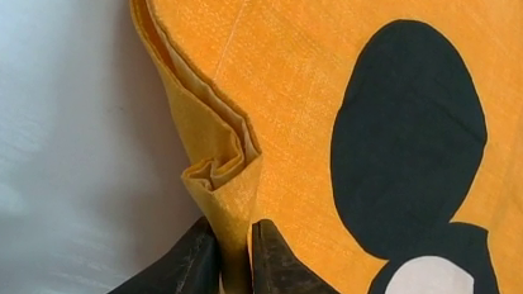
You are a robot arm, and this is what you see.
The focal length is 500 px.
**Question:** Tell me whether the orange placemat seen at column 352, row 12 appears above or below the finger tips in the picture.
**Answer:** above

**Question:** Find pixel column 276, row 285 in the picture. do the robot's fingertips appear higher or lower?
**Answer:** higher

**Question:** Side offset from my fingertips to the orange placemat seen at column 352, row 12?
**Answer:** right 57 mm

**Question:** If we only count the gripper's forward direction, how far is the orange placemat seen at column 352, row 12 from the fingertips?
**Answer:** around 145 mm

